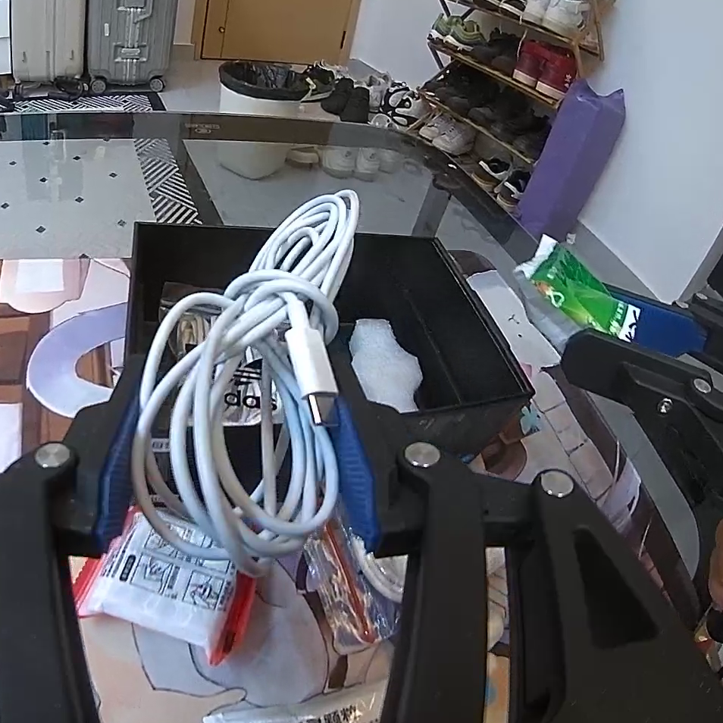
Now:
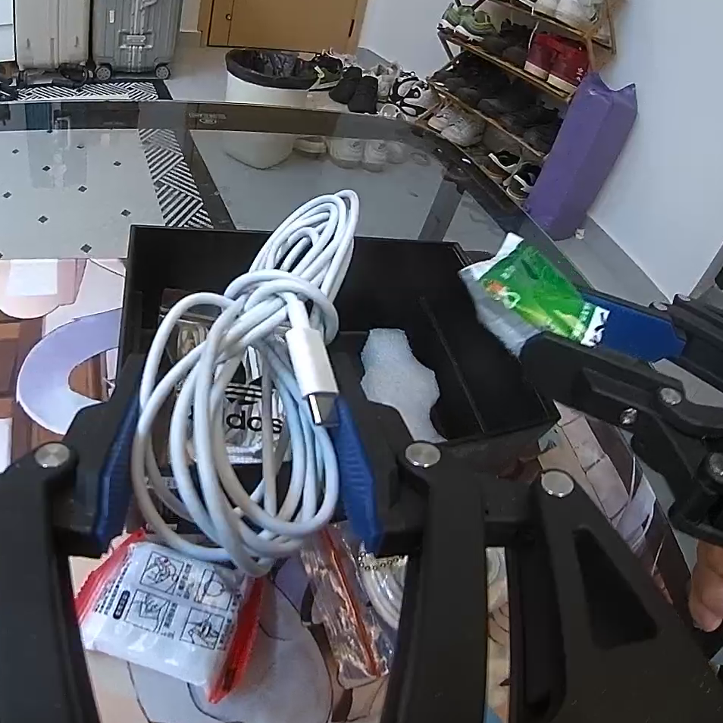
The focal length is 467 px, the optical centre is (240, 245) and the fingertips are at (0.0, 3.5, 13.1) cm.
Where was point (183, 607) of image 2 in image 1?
[185, 570]
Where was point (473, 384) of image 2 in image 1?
[455, 368]
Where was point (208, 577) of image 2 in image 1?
[209, 542]
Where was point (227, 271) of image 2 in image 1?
[229, 266]
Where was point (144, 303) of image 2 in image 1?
[146, 296]
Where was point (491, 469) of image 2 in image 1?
[474, 449]
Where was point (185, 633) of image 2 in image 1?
[187, 595]
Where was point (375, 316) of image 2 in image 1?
[363, 308]
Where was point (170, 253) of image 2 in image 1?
[173, 248]
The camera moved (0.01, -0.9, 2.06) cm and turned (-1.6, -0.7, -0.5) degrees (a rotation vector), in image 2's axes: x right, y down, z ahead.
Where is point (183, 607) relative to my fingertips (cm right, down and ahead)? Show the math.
Match in image 1: (185, 570)
Lens distortion: too large to triangulate
Depth ≈ 12.7 cm
Right of the camera ≈ -2.0 cm
Down from the camera ≈ 12.8 cm
Offset = (right, down, depth) - fingertips = (-2.0, 12.8, 12.7) - (0.0, 3.5, 13.1) = (-2.0, 9.3, -0.4) cm
Would the fingertips close on that exact spot? no
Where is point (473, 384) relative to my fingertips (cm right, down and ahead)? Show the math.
Match in image 1: (455, 368)
Lens distortion: too large to triangulate
Depth ≈ 21.1 cm
Right of the camera ≈ 12.0 cm
Down from the camera ≈ 7.2 cm
Offset = (right, down, depth) - fingertips = (12.0, 7.2, 21.1) - (0.0, 3.5, 13.1) = (12.0, 3.7, 8.0) cm
Would the fingertips close on that exact spot? no
